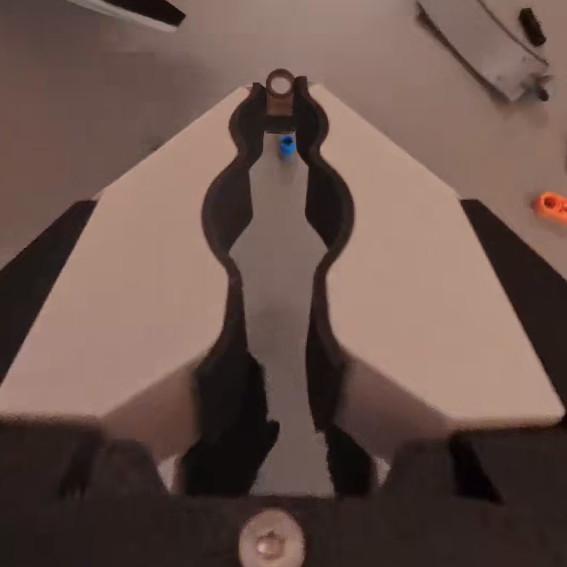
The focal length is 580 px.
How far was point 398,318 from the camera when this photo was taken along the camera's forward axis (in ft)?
0.255

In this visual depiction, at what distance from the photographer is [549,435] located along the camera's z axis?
0.068 m

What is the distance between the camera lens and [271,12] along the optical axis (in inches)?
8.81

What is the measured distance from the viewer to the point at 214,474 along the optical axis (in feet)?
0.720

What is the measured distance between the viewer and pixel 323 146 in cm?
10.4

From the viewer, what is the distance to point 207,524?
57 millimetres

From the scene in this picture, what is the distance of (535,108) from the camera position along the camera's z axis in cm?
22.1
